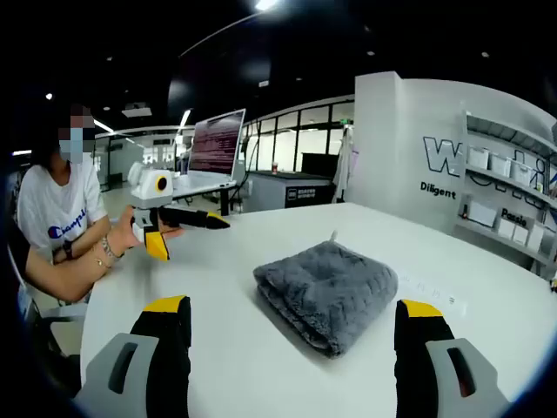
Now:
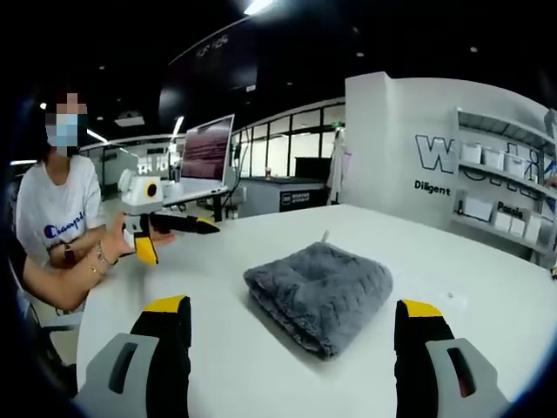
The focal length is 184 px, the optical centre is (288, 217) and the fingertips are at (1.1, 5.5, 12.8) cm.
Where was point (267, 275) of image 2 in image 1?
[277, 273]
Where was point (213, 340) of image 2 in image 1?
[221, 337]
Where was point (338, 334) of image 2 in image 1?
[346, 334]
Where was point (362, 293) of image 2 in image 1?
[369, 294]
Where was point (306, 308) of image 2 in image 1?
[316, 307]
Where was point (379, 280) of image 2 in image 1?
[386, 282]
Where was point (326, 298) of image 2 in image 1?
[335, 298]
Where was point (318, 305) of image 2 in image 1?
[328, 304]
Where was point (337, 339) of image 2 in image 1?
[344, 338]
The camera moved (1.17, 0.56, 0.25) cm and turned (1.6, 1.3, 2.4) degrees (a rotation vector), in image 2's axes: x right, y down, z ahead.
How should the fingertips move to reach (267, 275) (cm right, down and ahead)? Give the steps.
Same point in image 1: (277, 273)
Lens distortion: small
Without the rotation = (277, 273) rotated by (-1.6, -1.3, -2.4) degrees = (275, 279)
Parallax in x = 275 - 267 = 8 px, too small to triangulate
Estimated depth ≈ 23.6 cm
Right of the camera ≈ -2.9 cm
Down from the camera ≈ 7.7 cm
Offset = (right, down, depth) - fingertips = (-2.9, 7.7, 23.6) - (1.1, 5.5, 12.8) = (-4.0, 2.2, 10.8) cm
If I closed now, would that point be between the fingertips? no
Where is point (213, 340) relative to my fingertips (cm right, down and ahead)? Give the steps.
Same point in image 1: (221, 337)
Lens distortion: too large to triangulate
Estimated depth ≈ 18.0 cm
Right of the camera ≈ -9.4 cm
Down from the camera ≈ 15.6 cm
Offset = (right, down, depth) - fingertips = (-9.4, 15.6, 18.0) - (1.1, 5.5, 12.8) = (-10.5, 10.1, 5.2) cm
If I closed now, would that point be between the fingertips? no
